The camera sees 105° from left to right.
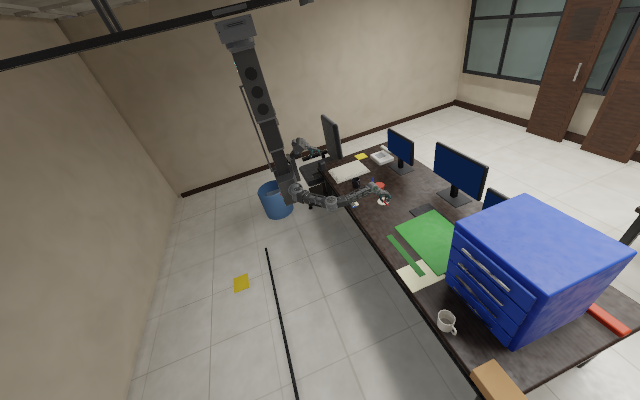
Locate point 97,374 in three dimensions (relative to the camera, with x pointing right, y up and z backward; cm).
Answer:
(-181.5, -142.3, -201.8)

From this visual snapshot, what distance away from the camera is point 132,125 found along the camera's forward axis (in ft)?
13.080

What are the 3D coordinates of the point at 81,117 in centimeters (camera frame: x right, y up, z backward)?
(-285.2, 98.7, -295.9)

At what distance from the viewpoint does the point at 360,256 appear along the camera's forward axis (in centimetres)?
289.4

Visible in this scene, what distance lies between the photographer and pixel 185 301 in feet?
9.477

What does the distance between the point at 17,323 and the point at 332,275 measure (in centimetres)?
241.2

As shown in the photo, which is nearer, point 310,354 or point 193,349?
point 310,354

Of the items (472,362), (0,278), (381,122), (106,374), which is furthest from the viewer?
(381,122)

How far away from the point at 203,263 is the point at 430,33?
221.29 inches

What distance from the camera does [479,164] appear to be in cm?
184.9

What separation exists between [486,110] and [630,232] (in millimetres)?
3760

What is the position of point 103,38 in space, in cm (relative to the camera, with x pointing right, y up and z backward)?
(-117.1, 87.3, -133.8)

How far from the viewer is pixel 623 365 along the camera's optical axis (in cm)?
172.3

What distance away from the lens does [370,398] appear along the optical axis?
1.857 meters

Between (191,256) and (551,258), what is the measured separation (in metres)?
3.730

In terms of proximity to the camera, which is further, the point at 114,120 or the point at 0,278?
the point at 114,120

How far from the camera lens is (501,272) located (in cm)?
113.5

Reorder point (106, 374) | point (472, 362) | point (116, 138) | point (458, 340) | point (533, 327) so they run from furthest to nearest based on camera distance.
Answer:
point (116, 138)
point (106, 374)
point (458, 340)
point (472, 362)
point (533, 327)

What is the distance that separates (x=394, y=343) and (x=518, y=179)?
2.852 meters

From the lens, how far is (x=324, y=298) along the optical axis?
2568 millimetres

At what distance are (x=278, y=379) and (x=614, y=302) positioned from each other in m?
2.310

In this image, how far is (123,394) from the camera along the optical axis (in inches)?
85.84

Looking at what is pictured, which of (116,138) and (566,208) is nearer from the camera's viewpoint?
(566,208)
